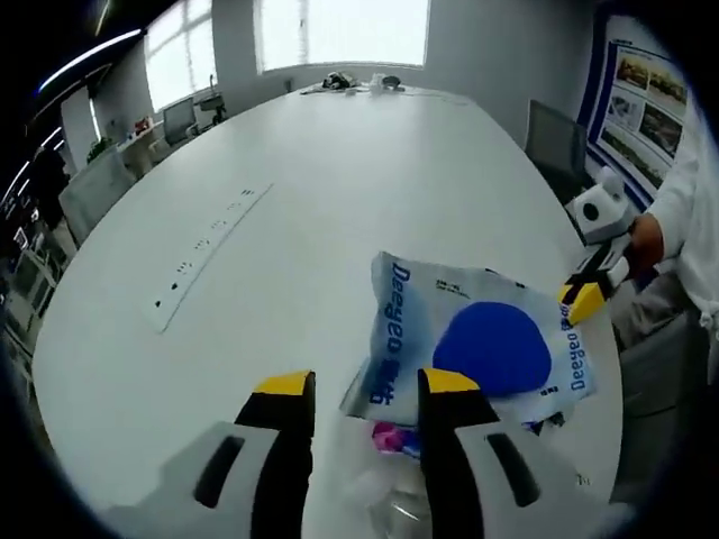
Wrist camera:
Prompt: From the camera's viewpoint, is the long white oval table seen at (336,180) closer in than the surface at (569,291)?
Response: no

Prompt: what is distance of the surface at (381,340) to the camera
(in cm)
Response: 12.6 centimetres

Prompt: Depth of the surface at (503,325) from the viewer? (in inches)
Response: 6.1 inches

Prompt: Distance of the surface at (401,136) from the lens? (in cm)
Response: 52.5 centimetres

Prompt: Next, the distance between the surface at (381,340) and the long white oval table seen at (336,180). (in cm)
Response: 31.1 centimetres

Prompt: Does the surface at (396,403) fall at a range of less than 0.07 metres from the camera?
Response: no

